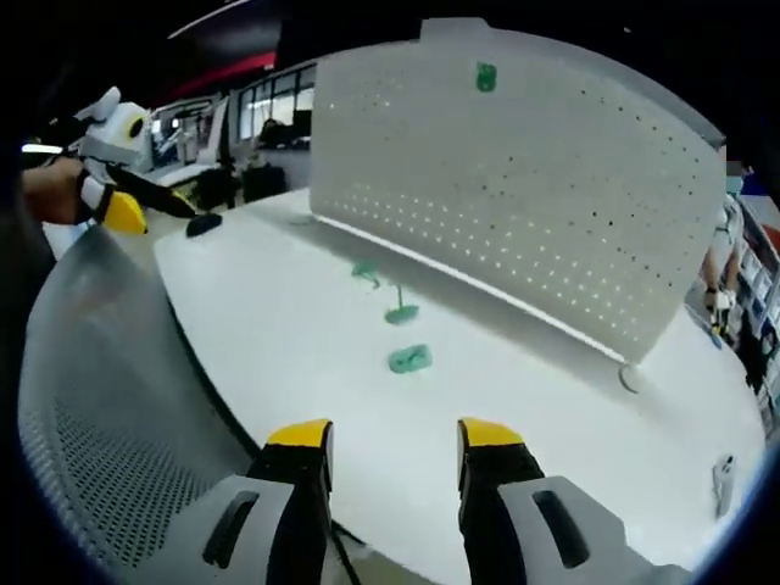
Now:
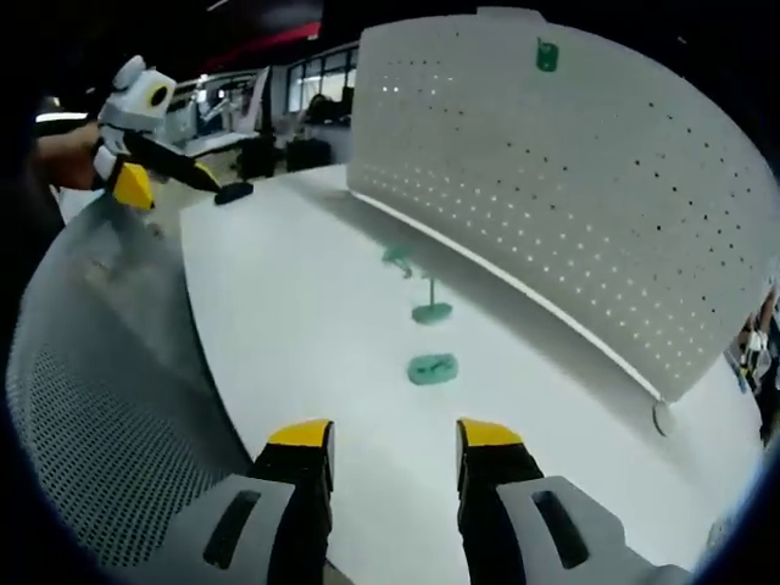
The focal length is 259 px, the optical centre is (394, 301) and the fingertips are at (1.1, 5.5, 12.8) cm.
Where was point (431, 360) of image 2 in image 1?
[408, 352]
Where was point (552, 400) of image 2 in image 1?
[521, 375]
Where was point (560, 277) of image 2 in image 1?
[511, 270]
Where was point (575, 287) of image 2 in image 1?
[526, 277]
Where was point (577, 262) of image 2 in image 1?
[525, 255]
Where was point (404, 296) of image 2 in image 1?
[374, 303]
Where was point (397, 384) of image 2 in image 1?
[378, 376]
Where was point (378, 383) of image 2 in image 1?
[363, 377]
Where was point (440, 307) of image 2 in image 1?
[408, 309]
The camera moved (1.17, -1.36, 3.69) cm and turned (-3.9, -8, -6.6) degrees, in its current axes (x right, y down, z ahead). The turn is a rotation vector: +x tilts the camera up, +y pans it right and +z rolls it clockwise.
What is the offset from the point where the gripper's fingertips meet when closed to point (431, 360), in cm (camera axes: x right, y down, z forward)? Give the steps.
In image 1: (408, 352)
Lens distortion: small
Corrected for the turn = (408, 352) rotated by (3.9, 8, 6.6) degrees = (439, 338)
Shift in y = 338 − 360 = -22 px
Pixels from centre = 338 − 301 = 37 px
Depth = (focal length × move down − pixels from centre × move ahead) ÷ shift = (259 × (-1.36) − 37 × 3.69) ÷ (-22) = (-352.24 − 136.53) ÷ (-22) = -488.77 ÷ (-22) = 22.2 cm
Right of the camera = (x − centre x) × depth ÷ focal length = (431 − 394) × 22.2 ÷ 259 = 3.2 cm
Down from the camera = (y − centre y) × depth ÷ focal length = (360 − 301) × 22.2 ÷ 259 = 5.1 cm
From the fingertips = (right, down, depth) − fingertips = (3.2, 5.1, 22.2) − (1.1, 5.5, 12.8) = (2.1, -0.4, 9.4) cm
Is that point where the fingertips would close? no
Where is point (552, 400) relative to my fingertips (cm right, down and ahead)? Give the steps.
In image 1: (521, 375)
Lens distortion: too large to triangulate
Depth by eye ≈ 20.7 cm
Right of the camera ≈ 15.6 cm
Down from the camera ≈ 9.8 cm
From the fingertips = (right, down, depth) − fingertips = (15.6, 9.8, 20.7) − (1.1, 5.5, 12.8) = (14.5, 4.3, 7.9) cm
Is that point where the fingertips would close? no
